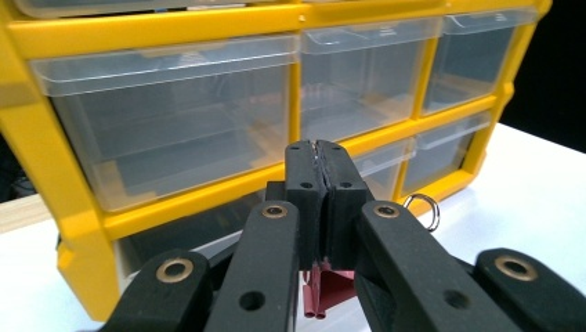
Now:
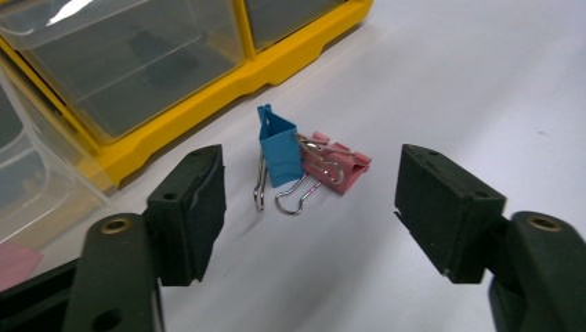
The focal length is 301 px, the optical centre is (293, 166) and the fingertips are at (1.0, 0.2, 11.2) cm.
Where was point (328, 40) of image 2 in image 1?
[443, 196]
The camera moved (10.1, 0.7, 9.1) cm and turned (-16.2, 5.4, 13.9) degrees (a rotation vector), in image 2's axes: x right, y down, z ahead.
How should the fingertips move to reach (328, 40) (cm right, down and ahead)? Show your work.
In image 1: (443, 196)
Lens distortion: small
Without the rotation = (443, 196) rotated by (16.2, -5.4, -13.9) degrees = (405, 78)
Parallax in x = 405 - 328 = 77 px
Pixels from centre = 405 - 293 = 112 px
Depth = (focal length · move right - pixels from centre · move ahead) / parallax = (301 · 10.1 - 112 · 9.1) / 77 = (3040.1 - 1019.2) / 77 = 2020.9 / 77 = 26.2 cm
Right of the camera = (x - centre x) · depth / focal length = (328 - 293) · 26.2 / 301 = 3.0 cm
Down from the camera = (y - centre y) · depth / focal length = (40 - 166) · 26.2 / 301 = -11.0 cm
Offset = (right, down, depth) - fingertips = (3.0, -11.0, 26.2) - (1.0, 0.2, 11.2) = (2.0, -11.2, 15.0) cm
Between the fingers? no
